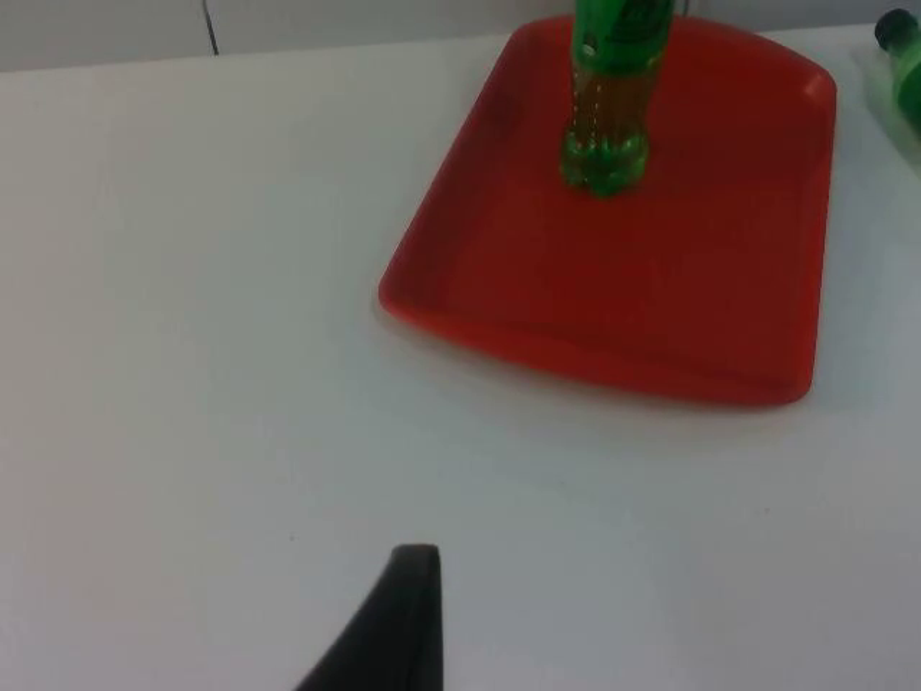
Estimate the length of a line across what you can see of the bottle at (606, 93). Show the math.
Actual size ≈ 4.9 cm
Edge pixels: (573, 89), (650, 99)
Apparent size = √((650 − 573)² + (99 − 89)²) = 78 px
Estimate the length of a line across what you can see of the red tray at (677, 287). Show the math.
Actual size ≈ 25.8 cm
Edge pixels: (439, 172), (825, 228)
Apparent size = √((825 − 439)² + (228 − 172)²) = 390 px
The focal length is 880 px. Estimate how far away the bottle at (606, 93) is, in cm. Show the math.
Distance = focal length × actual size ÷ apparent size = 880 × 4.9 ÷ 78 = 55.3 cm
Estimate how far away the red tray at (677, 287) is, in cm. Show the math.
Distance = focal length × actual size ÷ apparent size = 880 × 25.8 ÷ 390 = 58.2 cm
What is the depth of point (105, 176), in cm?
62.4
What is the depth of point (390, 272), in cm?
54.2
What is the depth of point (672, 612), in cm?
41.9
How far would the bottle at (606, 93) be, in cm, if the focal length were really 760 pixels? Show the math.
Distance = focal length × actual size ÷ apparent size = 760 × 4.9 ÷ 78 = 47.7 cm
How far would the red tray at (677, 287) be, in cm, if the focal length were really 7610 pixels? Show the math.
Distance = focal length × actual size ÷ apparent size = 7610 × 25.8 ÷ 390 = 503.4 cm
